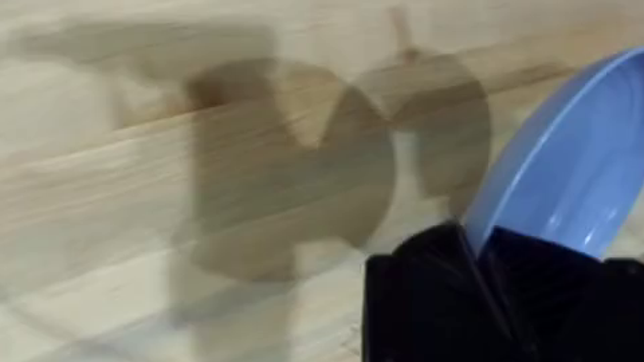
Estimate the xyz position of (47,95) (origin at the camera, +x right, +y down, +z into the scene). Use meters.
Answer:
(-0.180, -0.056, 0.338)

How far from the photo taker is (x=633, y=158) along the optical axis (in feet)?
0.754

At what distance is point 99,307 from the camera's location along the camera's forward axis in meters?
0.362

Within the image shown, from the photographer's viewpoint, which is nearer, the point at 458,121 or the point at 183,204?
the point at 183,204

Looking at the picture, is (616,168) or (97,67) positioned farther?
(97,67)

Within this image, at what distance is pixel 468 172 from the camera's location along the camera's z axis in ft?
1.491

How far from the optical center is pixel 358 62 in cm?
40.5

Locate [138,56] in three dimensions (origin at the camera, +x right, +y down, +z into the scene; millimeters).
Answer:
(-126, -86, 353)

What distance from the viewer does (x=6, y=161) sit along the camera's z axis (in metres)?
0.333

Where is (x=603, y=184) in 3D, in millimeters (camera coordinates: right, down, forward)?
(139, 2, 233)

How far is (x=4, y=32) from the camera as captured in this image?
12.91 inches

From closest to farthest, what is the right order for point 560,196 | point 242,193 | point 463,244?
point 463,244 → point 560,196 → point 242,193

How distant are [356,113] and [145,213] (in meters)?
0.182

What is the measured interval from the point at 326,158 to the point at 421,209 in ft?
0.345

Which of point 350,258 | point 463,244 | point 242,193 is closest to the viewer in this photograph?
point 463,244

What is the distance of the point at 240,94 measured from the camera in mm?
377

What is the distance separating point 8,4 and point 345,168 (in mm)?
253

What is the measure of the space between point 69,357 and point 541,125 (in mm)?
352

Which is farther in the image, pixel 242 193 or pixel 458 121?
pixel 458 121

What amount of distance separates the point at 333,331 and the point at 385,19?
0.272 m

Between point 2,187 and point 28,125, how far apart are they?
44 millimetres

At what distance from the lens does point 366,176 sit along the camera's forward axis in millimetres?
420

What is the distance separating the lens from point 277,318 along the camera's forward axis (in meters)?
0.410
